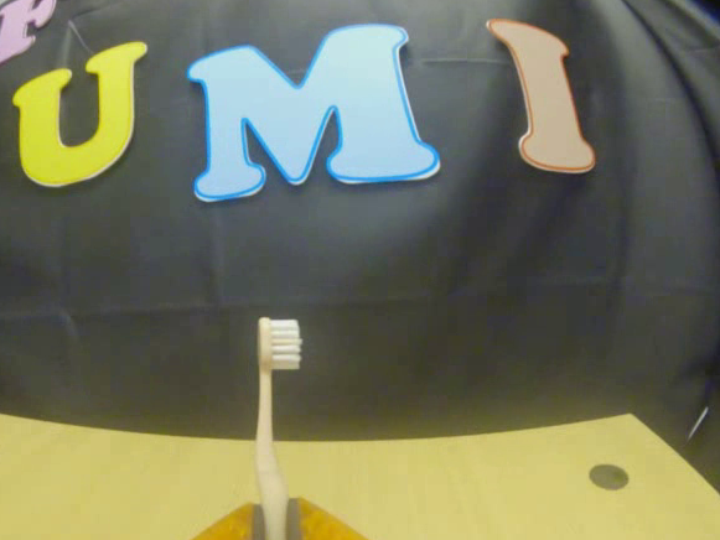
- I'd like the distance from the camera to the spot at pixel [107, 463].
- 363 mm.
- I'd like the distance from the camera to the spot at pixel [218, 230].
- 596 mm.
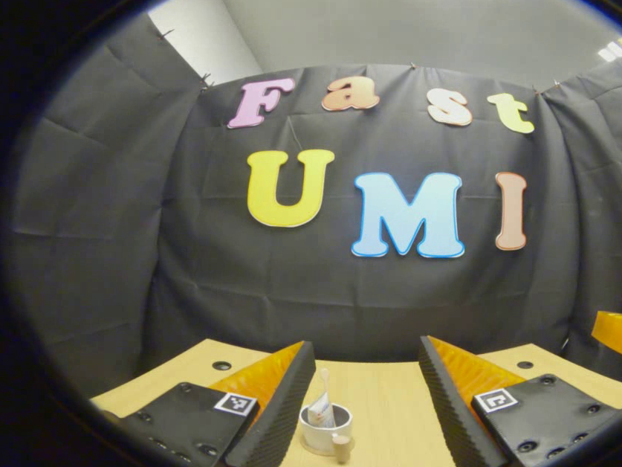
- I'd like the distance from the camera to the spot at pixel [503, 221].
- 692 mm.
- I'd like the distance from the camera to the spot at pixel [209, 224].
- 955 mm.
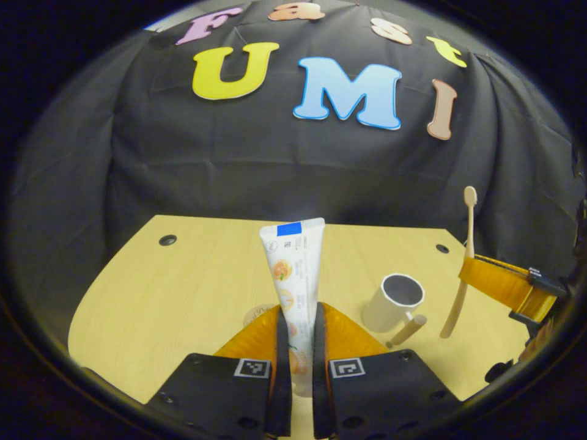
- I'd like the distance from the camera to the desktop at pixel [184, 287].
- 340 mm.
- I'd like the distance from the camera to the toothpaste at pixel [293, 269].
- 97 mm.
